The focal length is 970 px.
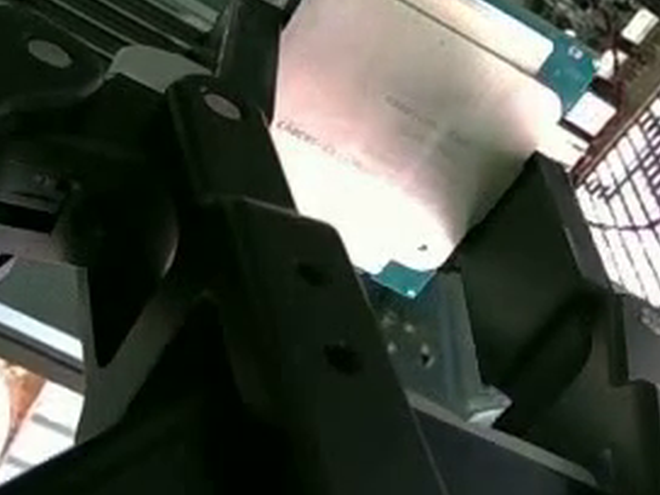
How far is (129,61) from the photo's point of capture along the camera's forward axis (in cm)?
12.3

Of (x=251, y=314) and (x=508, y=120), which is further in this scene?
(x=508, y=120)

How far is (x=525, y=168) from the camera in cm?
15.2

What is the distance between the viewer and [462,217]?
0.518 ft

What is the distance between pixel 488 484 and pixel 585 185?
0.299 m

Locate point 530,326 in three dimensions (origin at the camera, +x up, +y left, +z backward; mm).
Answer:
(-11, -28, -136)

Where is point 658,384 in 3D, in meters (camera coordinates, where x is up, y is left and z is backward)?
(-0.015, -0.036, -0.106)

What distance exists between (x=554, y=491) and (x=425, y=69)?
7.1 cm

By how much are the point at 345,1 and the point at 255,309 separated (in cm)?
6.8

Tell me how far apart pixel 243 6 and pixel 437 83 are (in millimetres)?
31

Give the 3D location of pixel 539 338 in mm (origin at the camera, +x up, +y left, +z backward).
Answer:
(-12, -29, -134)

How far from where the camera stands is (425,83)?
0.144m

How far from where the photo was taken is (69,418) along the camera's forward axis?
53.4 cm

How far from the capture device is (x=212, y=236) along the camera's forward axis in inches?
3.61

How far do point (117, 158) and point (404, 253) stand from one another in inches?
2.69

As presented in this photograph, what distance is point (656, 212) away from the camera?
1.042 feet

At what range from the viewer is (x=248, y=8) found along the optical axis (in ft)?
0.468

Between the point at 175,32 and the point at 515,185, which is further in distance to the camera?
the point at 175,32

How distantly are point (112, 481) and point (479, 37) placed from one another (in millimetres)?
93

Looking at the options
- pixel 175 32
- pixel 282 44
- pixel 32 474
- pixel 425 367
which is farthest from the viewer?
pixel 175 32

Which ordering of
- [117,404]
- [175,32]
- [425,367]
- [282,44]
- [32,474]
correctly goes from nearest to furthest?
[32,474] → [117,404] → [282,44] → [425,367] → [175,32]

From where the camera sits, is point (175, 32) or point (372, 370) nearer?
point (372, 370)

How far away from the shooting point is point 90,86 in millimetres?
106
